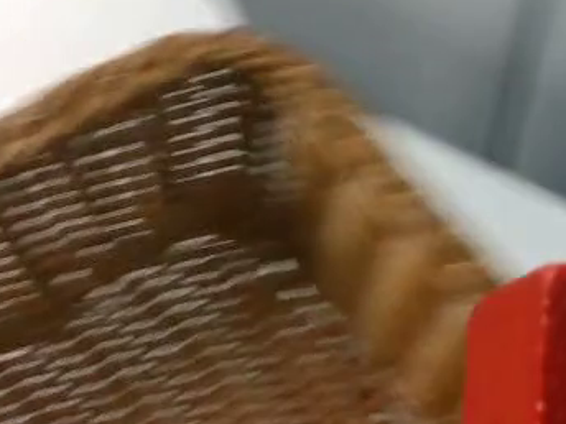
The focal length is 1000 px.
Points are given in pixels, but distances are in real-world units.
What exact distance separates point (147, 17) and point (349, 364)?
0.191 m

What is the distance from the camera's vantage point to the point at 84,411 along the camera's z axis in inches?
14.10

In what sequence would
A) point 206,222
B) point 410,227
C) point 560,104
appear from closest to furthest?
point 410,227 < point 206,222 < point 560,104

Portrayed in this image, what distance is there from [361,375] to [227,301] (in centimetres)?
5.8

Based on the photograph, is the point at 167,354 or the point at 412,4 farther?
the point at 412,4

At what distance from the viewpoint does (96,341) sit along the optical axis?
1.223 ft

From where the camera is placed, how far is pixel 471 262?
31.9cm

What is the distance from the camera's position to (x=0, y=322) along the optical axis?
1.207ft

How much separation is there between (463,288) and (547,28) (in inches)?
7.44

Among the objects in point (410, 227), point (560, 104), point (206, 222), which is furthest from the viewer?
point (560, 104)

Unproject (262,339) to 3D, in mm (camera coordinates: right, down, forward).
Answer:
(-8, 48, 372)

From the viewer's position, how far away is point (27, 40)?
455 mm

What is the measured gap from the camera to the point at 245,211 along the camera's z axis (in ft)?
1.279

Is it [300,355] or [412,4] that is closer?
[300,355]

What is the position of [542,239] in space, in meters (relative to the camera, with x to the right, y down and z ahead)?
(0.106, 0.011, 0.407)

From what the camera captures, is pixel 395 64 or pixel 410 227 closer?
pixel 410 227

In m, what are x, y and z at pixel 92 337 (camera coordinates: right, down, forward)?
(-0.071, 0.047, 0.374)

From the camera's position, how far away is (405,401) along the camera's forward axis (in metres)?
0.357

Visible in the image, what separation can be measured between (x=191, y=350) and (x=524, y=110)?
0.227 m

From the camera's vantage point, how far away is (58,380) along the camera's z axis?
0.365 m

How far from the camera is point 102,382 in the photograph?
364mm

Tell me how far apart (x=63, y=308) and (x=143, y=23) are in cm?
14.6
